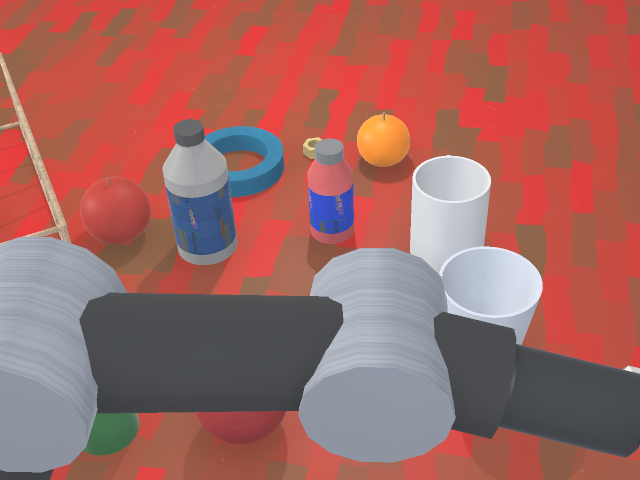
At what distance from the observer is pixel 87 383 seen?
420 mm

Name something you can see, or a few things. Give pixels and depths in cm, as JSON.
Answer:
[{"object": "bottle", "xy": [199, 197], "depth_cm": 89.5}, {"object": "mug", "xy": [448, 219], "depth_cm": 87.8}]

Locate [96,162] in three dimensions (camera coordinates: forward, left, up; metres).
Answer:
(1.109, 0.282, 0.098)

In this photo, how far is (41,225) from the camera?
1.019 meters

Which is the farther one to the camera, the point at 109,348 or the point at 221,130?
the point at 221,130

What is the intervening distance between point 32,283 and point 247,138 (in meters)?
0.691

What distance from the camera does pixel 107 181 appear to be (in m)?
0.949

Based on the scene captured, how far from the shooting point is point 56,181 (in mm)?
1082

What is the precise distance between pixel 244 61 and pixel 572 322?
0.646 metres

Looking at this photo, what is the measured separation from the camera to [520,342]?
0.797 m

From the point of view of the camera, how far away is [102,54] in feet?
4.319

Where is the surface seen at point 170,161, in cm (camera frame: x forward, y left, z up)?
(89.3, 15.2, 8.0)

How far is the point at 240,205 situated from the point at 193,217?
127 millimetres

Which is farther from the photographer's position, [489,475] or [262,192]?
[262,192]

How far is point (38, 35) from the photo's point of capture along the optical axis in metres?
1.370

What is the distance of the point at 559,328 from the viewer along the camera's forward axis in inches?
34.11

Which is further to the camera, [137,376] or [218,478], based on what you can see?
[218,478]

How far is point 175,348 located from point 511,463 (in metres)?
0.418
